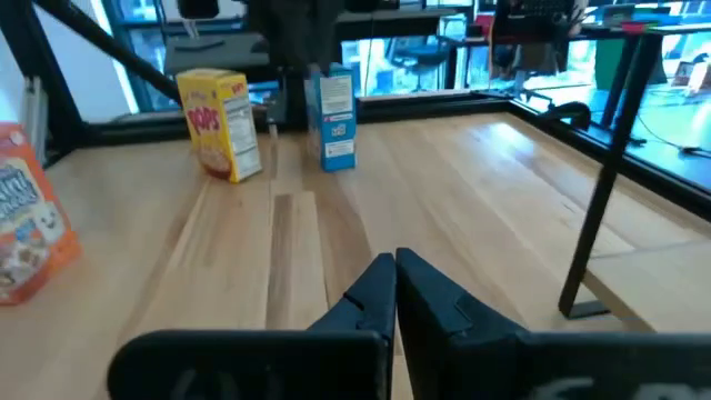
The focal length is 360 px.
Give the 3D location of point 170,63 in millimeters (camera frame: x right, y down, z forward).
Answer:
(-458, -326, 851)

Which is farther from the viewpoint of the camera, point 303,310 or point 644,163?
point 644,163

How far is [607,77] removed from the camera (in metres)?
3.244

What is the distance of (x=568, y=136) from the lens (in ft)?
1.700

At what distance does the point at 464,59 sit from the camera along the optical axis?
10.780ft

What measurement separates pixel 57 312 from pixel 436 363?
1.045ft

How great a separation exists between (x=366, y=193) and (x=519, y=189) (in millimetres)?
174

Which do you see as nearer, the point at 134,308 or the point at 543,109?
the point at 134,308

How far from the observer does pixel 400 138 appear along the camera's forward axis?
555 mm

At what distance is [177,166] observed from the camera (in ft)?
1.616

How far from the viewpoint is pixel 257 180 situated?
44.4 centimetres

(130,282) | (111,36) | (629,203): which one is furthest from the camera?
(111,36)

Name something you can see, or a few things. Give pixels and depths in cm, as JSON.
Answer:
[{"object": "upright blue box", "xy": [332, 117], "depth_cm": 42.6}]

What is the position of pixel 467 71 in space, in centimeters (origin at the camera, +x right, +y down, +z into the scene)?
(96.9, -120.2, 334.4)

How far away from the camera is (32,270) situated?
283 mm

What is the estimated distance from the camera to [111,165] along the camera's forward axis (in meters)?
0.504

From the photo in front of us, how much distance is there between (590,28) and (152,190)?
8.999 feet

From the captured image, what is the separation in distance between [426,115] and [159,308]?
511mm
